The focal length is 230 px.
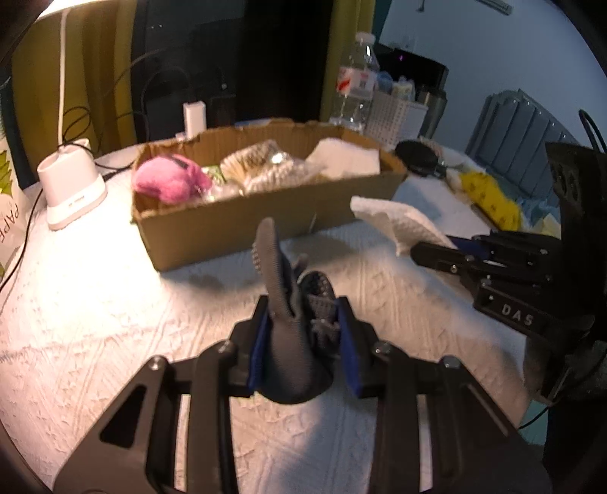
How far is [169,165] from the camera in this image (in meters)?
0.152

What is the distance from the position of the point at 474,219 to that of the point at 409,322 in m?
0.270

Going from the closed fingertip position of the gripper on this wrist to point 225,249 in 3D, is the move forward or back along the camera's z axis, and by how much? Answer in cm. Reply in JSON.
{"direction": "forward", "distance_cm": 5.6}

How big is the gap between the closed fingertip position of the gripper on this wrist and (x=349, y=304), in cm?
3.2

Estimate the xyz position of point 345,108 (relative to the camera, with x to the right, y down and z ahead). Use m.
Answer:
(0.074, -0.232, 0.340)

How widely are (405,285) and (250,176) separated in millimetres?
174

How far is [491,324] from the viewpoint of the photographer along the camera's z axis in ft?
0.597

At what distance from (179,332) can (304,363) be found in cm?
10.4

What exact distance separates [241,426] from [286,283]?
0.099m

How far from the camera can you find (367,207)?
16.6cm

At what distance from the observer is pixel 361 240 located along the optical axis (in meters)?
0.238

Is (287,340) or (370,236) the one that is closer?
(287,340)

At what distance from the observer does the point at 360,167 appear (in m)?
0.224

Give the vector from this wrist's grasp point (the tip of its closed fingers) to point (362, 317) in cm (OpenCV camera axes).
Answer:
(4.9, 2.2, 4.6)

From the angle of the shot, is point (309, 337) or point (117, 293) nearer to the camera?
point (309, 337)

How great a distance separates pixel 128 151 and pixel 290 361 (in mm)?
412

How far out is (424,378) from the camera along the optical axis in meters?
0.063

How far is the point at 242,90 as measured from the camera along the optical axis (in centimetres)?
69.1

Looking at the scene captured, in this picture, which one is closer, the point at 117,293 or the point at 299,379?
the point at 299,379

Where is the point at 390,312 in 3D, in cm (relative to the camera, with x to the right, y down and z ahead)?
(7.6, 5.7, 18.2)

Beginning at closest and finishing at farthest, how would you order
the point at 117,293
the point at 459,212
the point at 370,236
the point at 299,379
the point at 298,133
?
the point at 299,379, the point at 117,293, the point at 370,236, the point at 298,133, the point at 459,212

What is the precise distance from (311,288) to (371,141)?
0.225 m

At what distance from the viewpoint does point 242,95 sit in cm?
70.4

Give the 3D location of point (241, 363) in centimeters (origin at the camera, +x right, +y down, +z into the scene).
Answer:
(-2.1, 4.1, 7.3)

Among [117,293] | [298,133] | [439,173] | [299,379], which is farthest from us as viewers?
[439,173]

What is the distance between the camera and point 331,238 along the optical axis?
0.232 m

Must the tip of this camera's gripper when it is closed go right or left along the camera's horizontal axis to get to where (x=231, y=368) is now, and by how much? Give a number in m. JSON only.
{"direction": "left", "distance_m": 0.024}
